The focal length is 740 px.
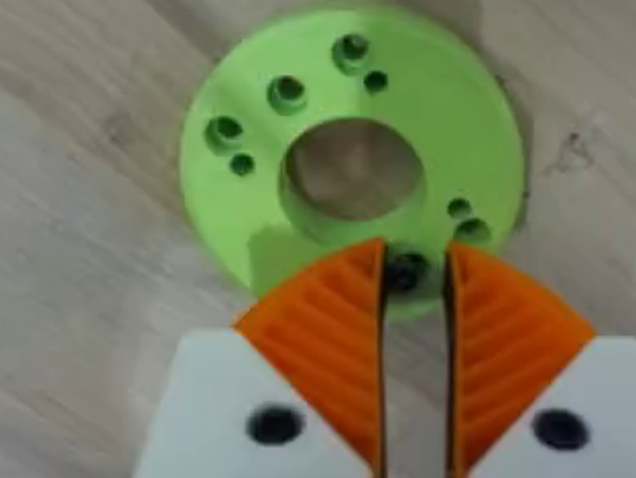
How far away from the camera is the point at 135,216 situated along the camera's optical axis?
0.729 feet

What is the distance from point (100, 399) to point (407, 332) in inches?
4.11

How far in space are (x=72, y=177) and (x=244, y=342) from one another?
0.280ft

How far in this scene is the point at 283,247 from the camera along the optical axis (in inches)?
7.88

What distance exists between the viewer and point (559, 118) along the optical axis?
7.71 inches

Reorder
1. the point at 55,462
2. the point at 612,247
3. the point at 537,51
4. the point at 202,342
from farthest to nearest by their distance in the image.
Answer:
the point at 55,462, the point at 612,247, the point at 537,51, the point at 202,342

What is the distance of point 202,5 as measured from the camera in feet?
0.63

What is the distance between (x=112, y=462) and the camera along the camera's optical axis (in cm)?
26.8

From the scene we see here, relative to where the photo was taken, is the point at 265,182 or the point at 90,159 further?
the point at 90,159

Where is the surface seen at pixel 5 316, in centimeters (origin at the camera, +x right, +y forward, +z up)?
(-9.6, 24.3, -2.4)

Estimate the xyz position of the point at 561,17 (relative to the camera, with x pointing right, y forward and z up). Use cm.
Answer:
(6.2, 18.4, 5.7)

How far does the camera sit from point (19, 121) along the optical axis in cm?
21.2

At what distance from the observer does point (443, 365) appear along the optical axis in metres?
0.24

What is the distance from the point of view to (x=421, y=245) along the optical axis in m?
0.20

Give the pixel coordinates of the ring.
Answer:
[348, 159]

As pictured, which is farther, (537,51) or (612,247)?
(612,247)

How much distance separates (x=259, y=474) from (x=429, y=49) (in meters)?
0.10

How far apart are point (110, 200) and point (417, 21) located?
0.10 m
